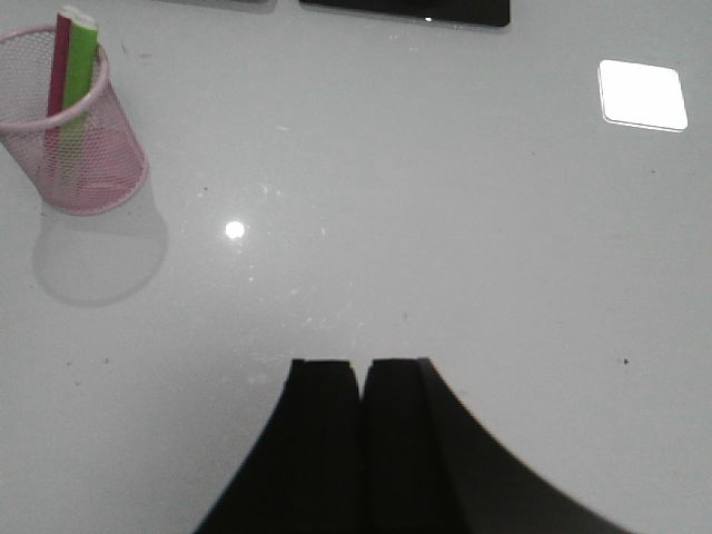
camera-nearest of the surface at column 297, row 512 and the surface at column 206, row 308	surface at column 297, row 512
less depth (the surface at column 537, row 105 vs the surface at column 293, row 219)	surface at column 293, row 219
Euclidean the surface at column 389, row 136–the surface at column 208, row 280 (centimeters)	19
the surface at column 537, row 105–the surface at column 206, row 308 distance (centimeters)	33
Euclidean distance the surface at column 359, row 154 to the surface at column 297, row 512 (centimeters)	40
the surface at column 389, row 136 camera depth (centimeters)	46
